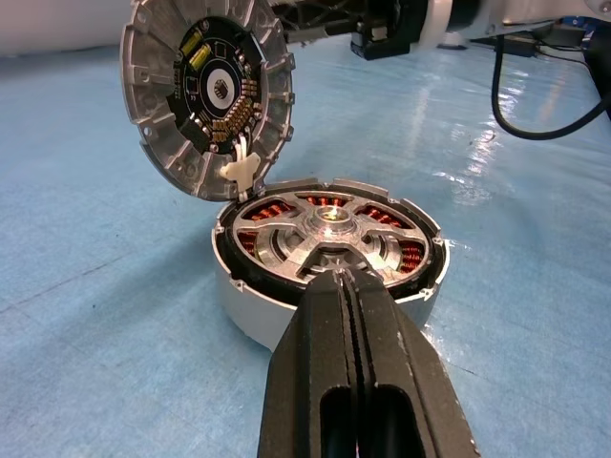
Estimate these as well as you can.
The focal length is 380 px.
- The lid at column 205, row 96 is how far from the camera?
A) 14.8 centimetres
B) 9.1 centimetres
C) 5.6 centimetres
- A) 14.8 centimetres
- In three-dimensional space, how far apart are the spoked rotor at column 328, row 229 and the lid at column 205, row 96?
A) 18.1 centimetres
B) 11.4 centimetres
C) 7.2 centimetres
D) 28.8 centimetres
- C) 7.2 centimetres
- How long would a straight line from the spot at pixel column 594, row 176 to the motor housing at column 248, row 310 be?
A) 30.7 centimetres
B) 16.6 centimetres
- A) 30.7 centimetres
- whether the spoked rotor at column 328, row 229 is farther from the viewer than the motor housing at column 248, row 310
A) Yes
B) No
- A) Yes
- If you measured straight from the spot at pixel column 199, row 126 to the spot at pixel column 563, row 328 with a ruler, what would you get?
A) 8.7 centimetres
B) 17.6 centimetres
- B) 17.6 centimetres
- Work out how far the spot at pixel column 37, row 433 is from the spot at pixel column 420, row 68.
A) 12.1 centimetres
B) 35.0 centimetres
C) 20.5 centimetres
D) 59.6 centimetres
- D) 59.6 centimetres
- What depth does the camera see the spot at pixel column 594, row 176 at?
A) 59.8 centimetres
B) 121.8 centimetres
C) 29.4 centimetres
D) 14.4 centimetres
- C) 29.4 centimetres
